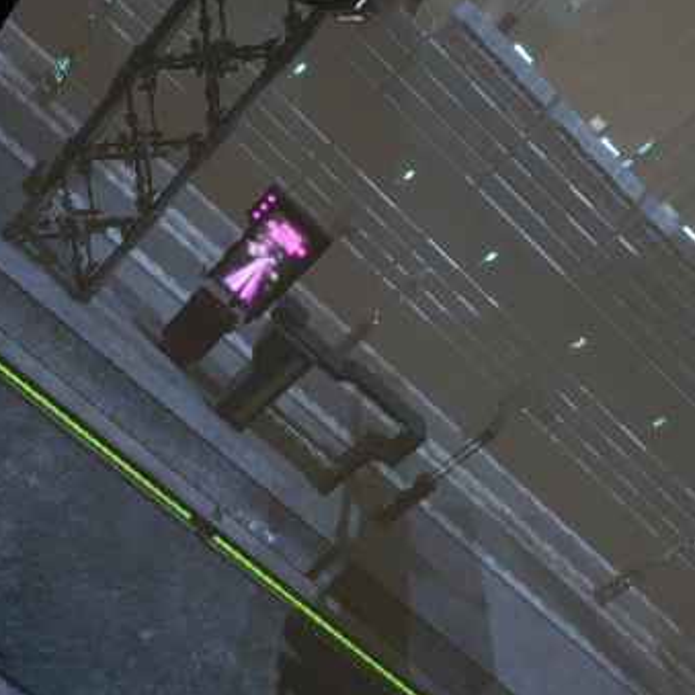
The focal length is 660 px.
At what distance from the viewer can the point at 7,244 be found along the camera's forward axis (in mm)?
17501

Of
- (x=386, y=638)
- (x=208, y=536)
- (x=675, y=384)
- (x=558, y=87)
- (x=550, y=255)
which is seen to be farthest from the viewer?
(x=558, y=87)

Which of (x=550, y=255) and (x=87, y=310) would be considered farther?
(x=550, y=255)

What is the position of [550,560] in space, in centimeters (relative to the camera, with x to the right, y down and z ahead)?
(928, 971, 3150)

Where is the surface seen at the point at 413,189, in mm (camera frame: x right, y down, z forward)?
(2920, -7290, 29640)

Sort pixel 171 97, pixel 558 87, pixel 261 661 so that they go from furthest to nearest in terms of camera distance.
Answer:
pixel 558 87 → pixel 171 97 → pixel 261 661

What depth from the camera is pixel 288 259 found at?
18.2 metres

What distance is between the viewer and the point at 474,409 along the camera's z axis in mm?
34203

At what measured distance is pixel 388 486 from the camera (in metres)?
24.6

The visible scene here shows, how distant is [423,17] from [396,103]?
14.7 metres

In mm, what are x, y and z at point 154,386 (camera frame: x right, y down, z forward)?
(-5448, 1030, 18272)

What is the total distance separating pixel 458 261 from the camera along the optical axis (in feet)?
101

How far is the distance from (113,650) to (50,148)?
17196mm

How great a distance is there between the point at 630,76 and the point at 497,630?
5690cm

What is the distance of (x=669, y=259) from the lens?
1208 inches

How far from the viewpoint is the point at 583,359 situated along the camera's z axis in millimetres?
32599

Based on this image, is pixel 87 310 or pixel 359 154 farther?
pixel 359 154

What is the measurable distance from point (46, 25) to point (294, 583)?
2571cm

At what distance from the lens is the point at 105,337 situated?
18071 mm

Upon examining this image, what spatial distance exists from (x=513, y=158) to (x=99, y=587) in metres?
23.4

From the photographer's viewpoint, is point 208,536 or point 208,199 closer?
point 208,536

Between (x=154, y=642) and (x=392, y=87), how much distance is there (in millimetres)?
22818

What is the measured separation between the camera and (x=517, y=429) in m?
34.5
